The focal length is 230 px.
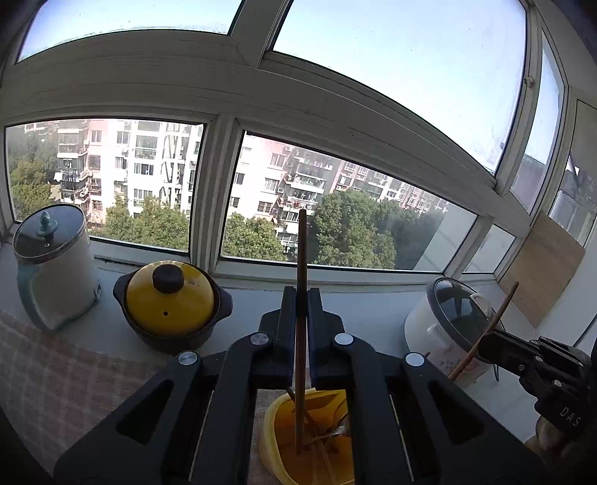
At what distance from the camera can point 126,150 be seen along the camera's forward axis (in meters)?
0.317

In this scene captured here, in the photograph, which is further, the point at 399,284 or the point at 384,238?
the point at 399,284

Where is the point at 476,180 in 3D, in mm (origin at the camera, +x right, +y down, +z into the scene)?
(499, -157, 494)

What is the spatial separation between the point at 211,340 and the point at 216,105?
37.7 cm

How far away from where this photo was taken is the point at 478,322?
348mm

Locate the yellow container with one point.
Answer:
(272,440)

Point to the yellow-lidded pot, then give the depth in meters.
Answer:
(170, 299), 0.277 meters

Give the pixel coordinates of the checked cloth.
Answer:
[56, 373]

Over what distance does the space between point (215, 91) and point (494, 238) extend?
1.296m

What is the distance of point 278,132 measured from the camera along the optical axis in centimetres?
34.6

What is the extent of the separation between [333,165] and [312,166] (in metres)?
0.044

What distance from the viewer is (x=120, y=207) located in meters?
0.372

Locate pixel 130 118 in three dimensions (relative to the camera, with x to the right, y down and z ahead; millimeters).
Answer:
(-292, -203, 279)

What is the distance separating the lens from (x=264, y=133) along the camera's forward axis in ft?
1.164

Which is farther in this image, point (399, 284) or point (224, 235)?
point (399, 284)

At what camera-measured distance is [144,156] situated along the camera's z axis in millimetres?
337

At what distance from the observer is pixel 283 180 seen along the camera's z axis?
0.438 m

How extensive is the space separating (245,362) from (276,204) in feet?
1.363

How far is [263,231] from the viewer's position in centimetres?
49.5
